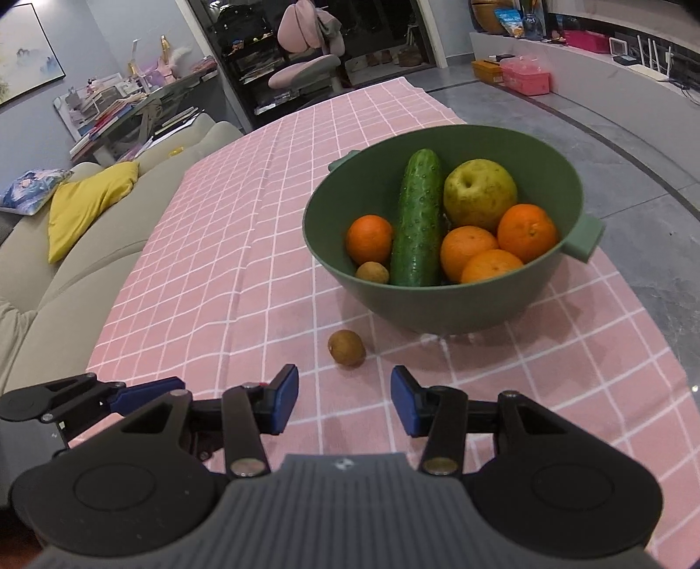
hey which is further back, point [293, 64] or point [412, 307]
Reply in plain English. As for point [293, 64] and point [412, 307], the farther away is point [293, 64].
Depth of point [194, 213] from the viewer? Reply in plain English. The distance from the camera to point [194, 213] is 54.3 centimetres.
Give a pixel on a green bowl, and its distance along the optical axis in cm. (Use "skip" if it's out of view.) [460, 307], 15.6 centimetres
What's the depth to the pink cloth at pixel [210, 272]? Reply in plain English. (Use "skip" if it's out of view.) The pink cloth at pixel [210, 272] sits 38.0 centimetres from the camera.
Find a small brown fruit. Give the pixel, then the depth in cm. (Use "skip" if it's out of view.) [347, 347], 21.8 centimetres
